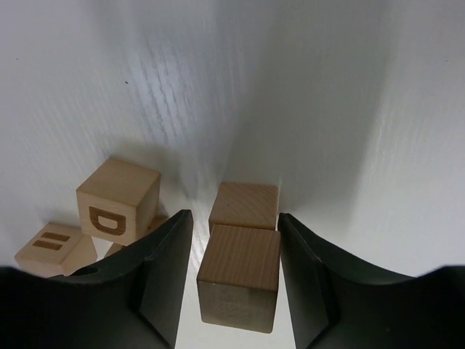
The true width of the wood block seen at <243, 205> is 2.9 centimetres.
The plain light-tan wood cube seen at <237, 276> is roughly 2.8 centimetres across.
